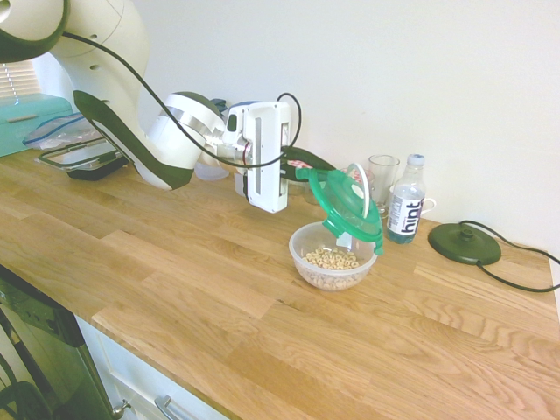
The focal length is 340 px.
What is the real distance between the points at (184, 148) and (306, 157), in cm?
21.0
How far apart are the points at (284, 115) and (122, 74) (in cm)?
25.7
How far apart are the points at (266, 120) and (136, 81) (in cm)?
21.3
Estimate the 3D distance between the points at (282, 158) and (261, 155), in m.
0.042
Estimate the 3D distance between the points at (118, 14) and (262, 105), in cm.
24.9
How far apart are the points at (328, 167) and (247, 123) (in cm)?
16.8
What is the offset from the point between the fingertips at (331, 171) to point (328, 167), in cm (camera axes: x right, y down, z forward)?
-0.6, -0.6, -1.1
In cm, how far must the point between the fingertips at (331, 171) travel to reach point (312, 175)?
3.1
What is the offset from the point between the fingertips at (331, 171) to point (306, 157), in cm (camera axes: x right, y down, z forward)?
-3.9, -2.6, 1.1
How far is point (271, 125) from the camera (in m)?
0.570
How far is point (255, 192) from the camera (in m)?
0.646
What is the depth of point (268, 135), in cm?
58.1
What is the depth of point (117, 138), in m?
0.472
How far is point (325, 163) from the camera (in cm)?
55.0
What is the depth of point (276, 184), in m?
0.607
